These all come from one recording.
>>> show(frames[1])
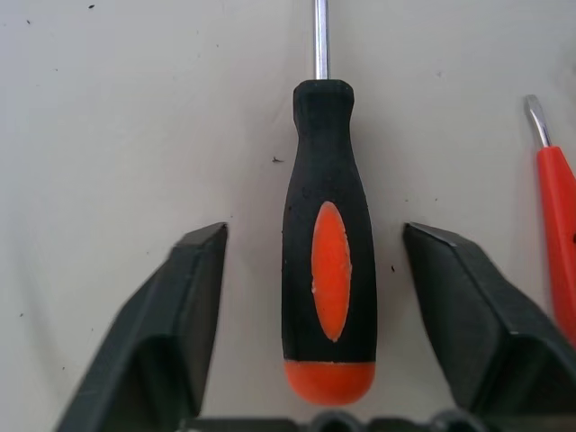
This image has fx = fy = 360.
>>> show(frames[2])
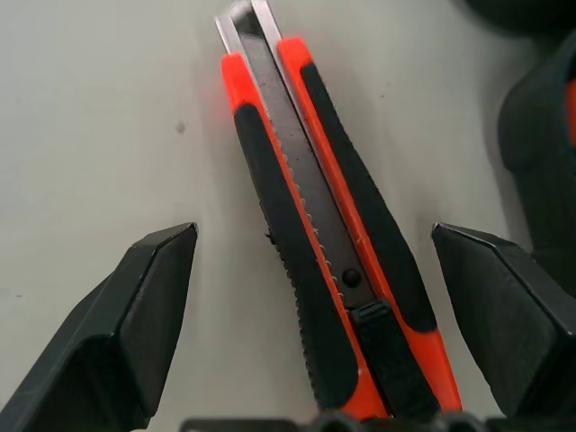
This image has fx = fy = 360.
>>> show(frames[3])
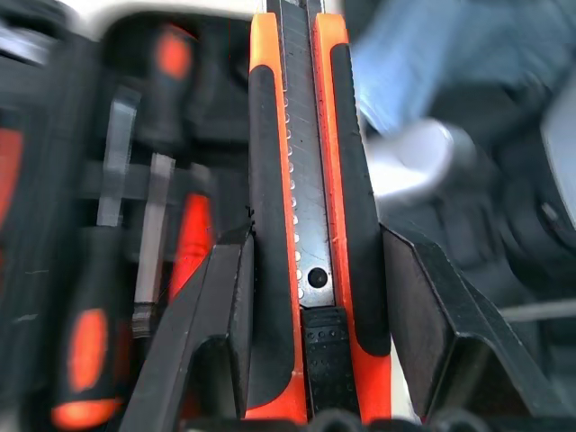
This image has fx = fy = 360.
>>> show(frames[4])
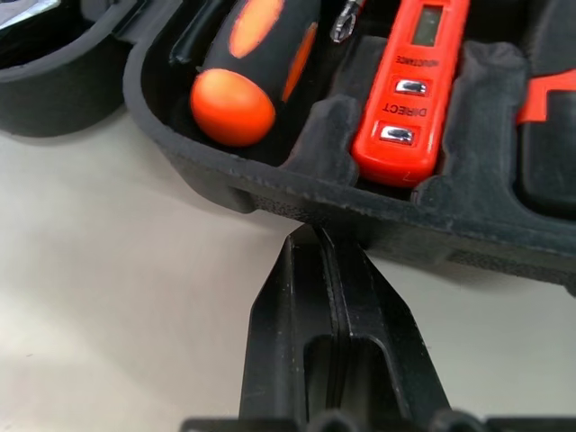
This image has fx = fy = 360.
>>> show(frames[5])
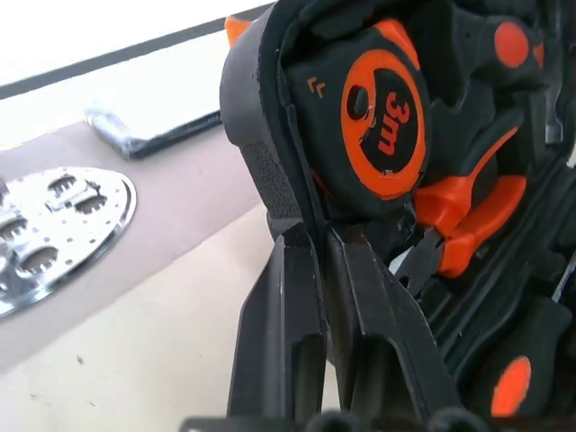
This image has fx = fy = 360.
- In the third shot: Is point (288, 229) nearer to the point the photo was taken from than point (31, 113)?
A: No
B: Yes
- B
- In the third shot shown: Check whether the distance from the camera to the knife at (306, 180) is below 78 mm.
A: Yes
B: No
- B
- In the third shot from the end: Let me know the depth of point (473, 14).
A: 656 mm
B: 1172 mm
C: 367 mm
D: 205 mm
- A
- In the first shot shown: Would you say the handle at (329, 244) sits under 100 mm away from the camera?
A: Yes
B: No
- A
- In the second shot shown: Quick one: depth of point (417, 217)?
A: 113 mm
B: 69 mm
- A
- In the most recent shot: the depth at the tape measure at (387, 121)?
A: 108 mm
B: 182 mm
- A
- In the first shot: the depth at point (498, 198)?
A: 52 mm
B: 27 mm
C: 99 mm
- C
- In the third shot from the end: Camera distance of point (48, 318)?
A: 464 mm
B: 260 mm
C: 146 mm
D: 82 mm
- C
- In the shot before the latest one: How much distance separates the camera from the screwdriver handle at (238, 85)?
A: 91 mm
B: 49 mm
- A
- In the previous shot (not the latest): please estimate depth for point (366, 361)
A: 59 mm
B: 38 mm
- A
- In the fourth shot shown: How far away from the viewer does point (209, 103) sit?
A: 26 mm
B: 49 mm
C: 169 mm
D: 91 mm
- D
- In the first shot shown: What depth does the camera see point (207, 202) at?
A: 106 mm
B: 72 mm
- A
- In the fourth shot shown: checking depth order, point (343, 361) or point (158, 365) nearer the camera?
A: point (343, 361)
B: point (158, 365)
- A
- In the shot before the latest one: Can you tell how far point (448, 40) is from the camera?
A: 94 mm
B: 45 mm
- A
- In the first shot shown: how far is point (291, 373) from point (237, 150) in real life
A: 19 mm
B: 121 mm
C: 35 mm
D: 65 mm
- D
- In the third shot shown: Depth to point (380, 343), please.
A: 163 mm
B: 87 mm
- B
